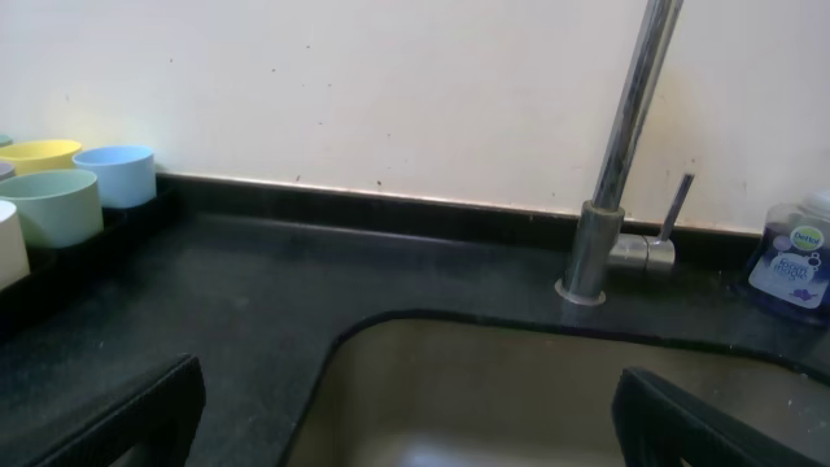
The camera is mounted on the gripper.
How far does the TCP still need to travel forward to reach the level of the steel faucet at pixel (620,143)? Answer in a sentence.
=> Projected onto the approach axis, the distance from the fingertips to the steel faucet at pixel (620,143) comes to 27.5 cm.
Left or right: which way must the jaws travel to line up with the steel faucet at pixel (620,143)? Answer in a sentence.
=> Aligning the TCP with the steel faucet at pixel (620,143) requires a shift to the right.
